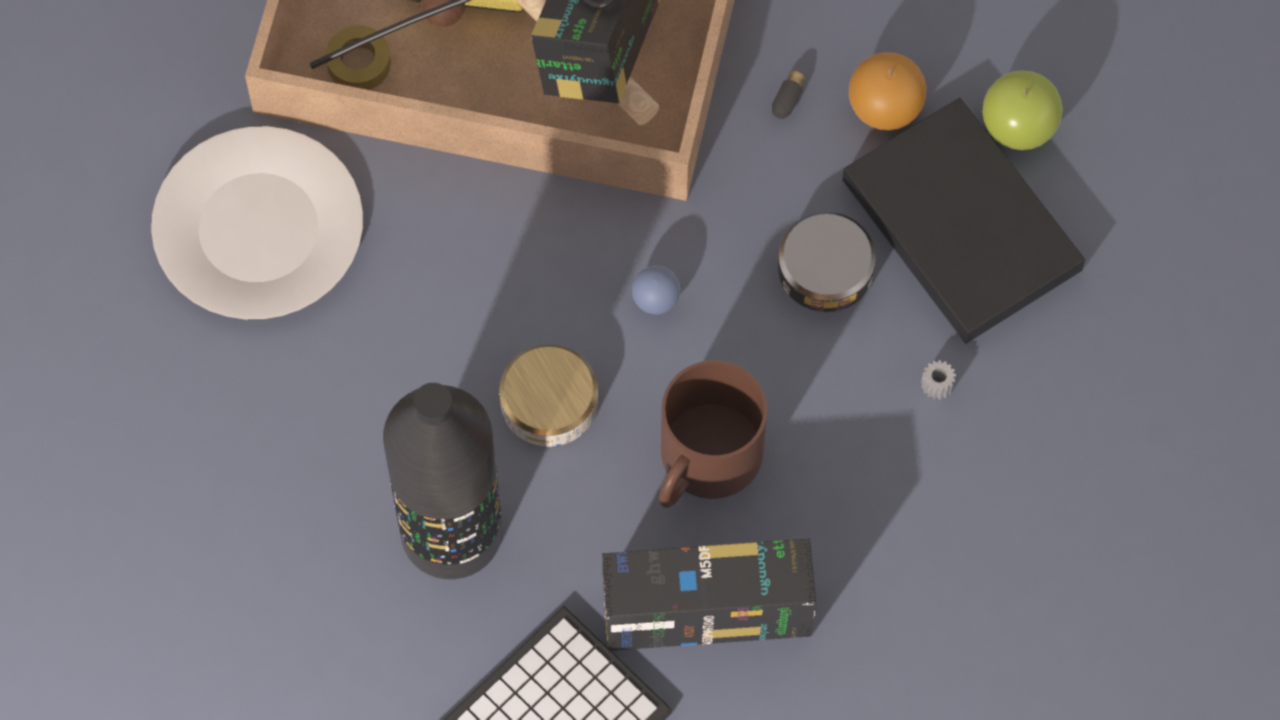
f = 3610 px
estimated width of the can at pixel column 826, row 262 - 0.08 m.
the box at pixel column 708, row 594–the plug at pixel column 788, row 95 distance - 0.51 m.
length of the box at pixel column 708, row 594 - 0.17 m.
